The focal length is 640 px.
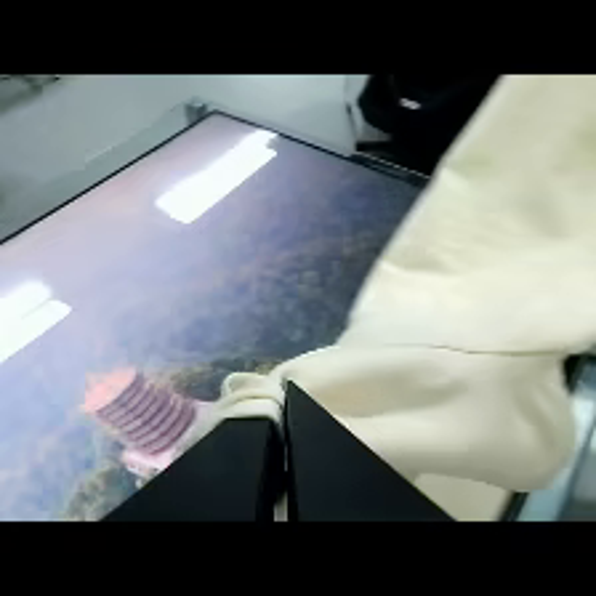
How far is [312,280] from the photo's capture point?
42.18 inches

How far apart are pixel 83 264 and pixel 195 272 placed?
0.20 m

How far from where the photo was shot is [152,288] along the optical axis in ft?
3.48

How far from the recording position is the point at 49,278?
1.09 meters

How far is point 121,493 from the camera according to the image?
78.8 centimetres

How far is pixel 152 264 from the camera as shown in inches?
43.46

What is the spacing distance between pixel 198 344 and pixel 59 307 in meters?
0.25

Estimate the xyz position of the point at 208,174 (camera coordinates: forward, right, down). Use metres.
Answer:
(1.302, -0.140, -0.274)

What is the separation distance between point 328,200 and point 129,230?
38.2cm

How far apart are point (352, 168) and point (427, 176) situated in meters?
0.15

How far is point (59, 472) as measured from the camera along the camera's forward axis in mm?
810

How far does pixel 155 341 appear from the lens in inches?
38.27

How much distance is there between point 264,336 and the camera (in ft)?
3.21

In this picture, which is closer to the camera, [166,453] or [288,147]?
[166,453]

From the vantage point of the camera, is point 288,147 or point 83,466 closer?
point 83,466

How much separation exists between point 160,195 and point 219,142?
0.22m

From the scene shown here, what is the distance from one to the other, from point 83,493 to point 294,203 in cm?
67.3

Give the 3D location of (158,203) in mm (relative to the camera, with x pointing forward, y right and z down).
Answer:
(1235, -231, -203)

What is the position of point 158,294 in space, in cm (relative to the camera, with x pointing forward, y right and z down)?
(104.9, -19.6, -2.4)

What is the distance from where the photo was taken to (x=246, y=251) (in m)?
1.13

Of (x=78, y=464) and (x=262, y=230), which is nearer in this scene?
(x=78, y=464)
